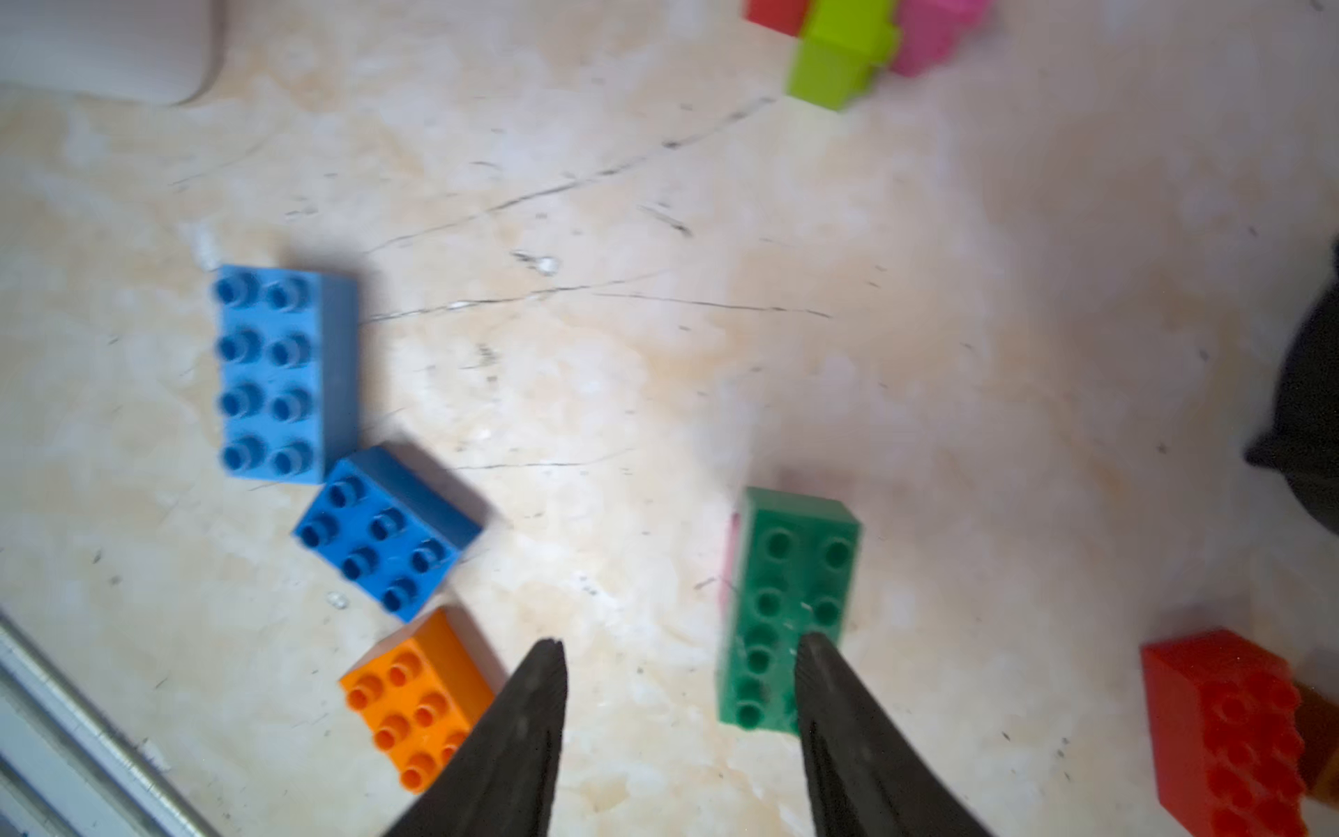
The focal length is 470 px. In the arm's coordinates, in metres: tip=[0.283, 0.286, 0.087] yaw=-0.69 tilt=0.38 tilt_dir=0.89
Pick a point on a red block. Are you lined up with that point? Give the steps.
Red block: at (1226, 733)
Going straight down, the gripper lands at: (675, 541)
Error right in the picture ≈ 0.185 m
Error up in the picture ≈ -0.053 m
Picture right, in the arm's axes = (cos(yaw), sin(yaw)) = (cos(-0.69), sin(-0.69)) = (0.771, -0.637)
Picture up, in the arm's axes = (-sin(yaw), cos(yaw)) = (0.637, 0.771)
Move = error right × picture right + error up × picture up = 0.185 × (0.771, -0.637) + (-0.053) × (0.637, 0.771) = (0.109, -0.159) m
Goal = tip + move = (0.283, 0.286) + (0.109, -0.159) = (0.392, 0.127) m
Length of the move = √(0.109² + (-0.159)²) = 0.193 m
Lined up (within 0.02 m)? 0.193 ≥ 0.02, so no
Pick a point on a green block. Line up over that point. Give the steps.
Green block: at (789, 600)
Going straight down, the gripper lands at: (675, 541)
Error right in the picture ≈ 0.033 m
Error up in the picture ≈ -0.002 m
Picture right, in the arm's axes = (cos(yaw), sin(yaw)) = (cos(-0.69), sin(-0.69)) = (0.771, -0.637)
Picture up, in the arm's axes = (-sin(yaw), cos(yaw)) = (0.637, 0.771)
Move = error right × picture right + error up × picture up = 0.033 × (0.771, -0.637) + (-0.002) × (0.637, 0.771) = (0.024, -0.023) m
Goal = tip + move = (0.283, 0.286) + (0.024, -0.023) = (0.307, 0.263) m
Length of the move = √(0.024² + (-0.023)²) = 0.033 m
Lined up before the move (within 0.02 m)? 0.033 ≥ 0.02, so no
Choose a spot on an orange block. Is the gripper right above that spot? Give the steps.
Orange block: at (413, 709)
Going straight down, the gripper lands at: (675, 541)
Error right in the picture ≈ -0.089 m
Error up in the picture ≈ -0.050 m
Picture right, in the arm's axes = (cos(yaw), sin(yaw)) = (cos(-0.69), sin(-0.69)) = (0.771, -0.637)
Picture up, in the arm's axes = (-sin(yaw), cos(yaw)) = (0.637, 0.771)
Move = error right × picture right + error up × picture up = -0.089 × (0.771, -0.637) + (-0.050) × (0.637, 0.771) = (-0.100, 0.018) m
Goal = tip + move = (0.283, 0.286) + (-0.100, 0.018) = (0.183, 0.304) m
Length of the move = √((-0.100)² + 0.018²) = 0.102 m
Lined up (within 0.02 m)? 0.102 ≥ 0.02, so no
